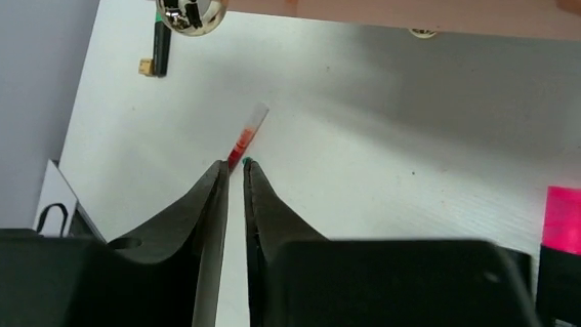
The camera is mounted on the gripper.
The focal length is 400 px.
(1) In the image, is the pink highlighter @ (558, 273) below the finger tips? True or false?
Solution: true
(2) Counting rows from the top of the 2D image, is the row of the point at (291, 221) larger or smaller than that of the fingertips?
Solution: larger
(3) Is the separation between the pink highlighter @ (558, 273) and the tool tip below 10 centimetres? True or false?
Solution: false
